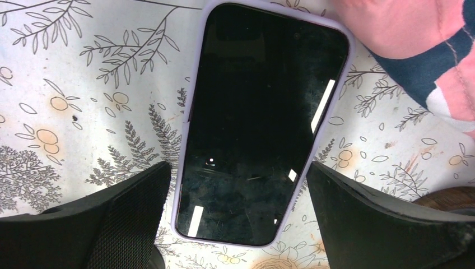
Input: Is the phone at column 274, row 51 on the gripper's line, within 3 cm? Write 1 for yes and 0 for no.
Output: 0
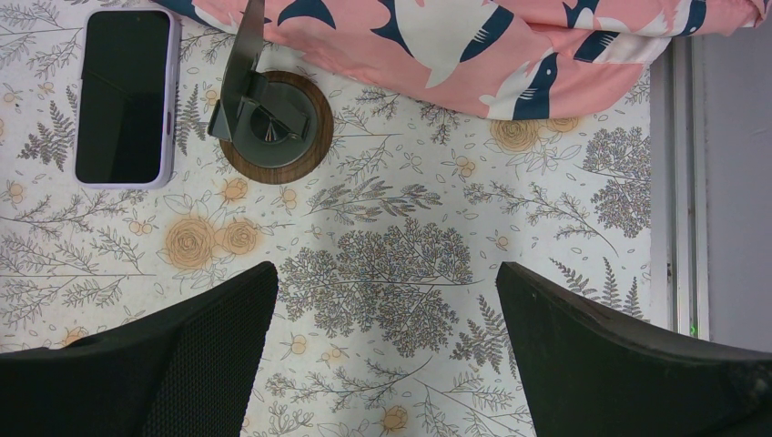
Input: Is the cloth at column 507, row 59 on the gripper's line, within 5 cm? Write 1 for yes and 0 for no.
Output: 0
